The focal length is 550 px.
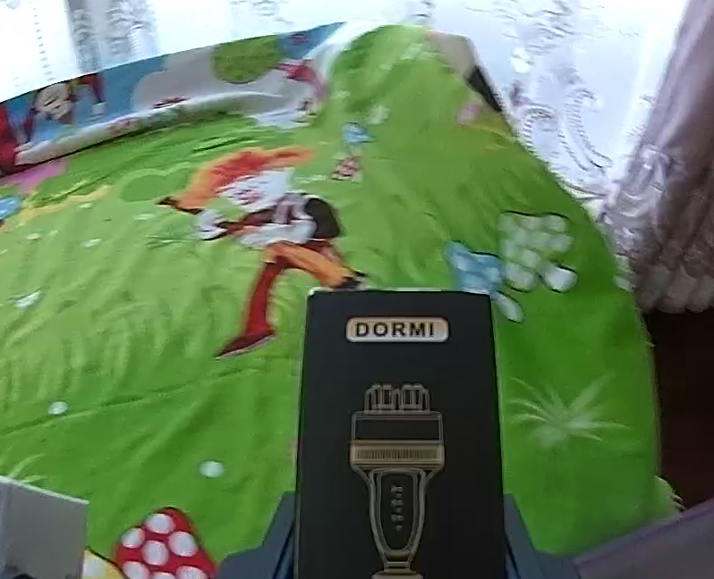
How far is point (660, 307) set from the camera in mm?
1011

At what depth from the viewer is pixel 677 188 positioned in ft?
2.667

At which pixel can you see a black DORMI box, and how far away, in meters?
(400, 506), 0.091 meters

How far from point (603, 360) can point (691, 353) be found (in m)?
0.958

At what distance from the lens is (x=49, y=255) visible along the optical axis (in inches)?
16.84

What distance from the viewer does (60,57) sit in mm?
653

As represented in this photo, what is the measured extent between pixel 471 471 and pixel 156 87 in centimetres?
64.1

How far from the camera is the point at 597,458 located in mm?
268

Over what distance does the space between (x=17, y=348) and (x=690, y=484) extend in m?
1.049

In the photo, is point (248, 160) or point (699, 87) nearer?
point (248, 160)

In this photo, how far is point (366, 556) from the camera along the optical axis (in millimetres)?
87

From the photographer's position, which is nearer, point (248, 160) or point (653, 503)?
point (653, 503)

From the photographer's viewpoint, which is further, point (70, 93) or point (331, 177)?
point (70, 93)

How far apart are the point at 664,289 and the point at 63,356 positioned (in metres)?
1.031

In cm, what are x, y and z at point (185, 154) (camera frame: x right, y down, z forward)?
(-17.4, -14.0, 53.2)

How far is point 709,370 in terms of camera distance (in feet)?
3.324

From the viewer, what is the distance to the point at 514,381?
0.993ft

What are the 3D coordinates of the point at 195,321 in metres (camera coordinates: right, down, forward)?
(-0.108, 0.019, 0.359)
